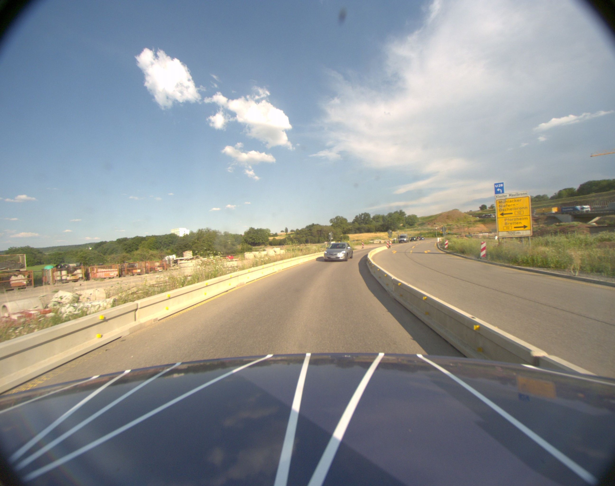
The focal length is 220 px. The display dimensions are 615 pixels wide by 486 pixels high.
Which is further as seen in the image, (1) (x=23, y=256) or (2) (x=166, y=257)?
(2) (x=166, y=257)

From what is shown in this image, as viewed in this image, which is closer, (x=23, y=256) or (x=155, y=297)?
(x=155, y=297)

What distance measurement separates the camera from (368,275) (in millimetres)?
9886

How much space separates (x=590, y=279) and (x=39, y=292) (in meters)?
24.7

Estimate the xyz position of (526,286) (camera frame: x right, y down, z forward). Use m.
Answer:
(7.35, 1.40, 7.30)

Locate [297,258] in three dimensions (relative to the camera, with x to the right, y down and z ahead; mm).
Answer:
(-891, 992, 16677)

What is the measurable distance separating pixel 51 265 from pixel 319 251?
68.0 feet

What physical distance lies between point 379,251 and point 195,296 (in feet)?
81.4

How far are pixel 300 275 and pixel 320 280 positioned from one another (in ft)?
5.96

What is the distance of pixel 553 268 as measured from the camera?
1011cm

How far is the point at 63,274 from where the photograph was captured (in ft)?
43.2

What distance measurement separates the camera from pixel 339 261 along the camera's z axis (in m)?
17.3

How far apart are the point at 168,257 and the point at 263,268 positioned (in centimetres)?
1510

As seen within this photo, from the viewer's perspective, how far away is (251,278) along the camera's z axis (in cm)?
895

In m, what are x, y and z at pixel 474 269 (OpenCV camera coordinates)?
(8.91, 1.28, 11.58)

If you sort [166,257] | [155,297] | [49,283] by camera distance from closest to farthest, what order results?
[155,297]
[49,283]
[166,257]

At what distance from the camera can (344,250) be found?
56.9ft

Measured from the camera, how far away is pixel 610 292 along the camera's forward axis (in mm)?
6434

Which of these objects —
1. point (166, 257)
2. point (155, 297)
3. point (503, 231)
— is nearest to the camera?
point (155, 297)

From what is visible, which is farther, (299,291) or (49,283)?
(49,283)

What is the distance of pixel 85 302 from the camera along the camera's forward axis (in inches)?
253

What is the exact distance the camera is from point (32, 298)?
9.52 metres

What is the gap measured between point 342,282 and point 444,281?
4.07 metres
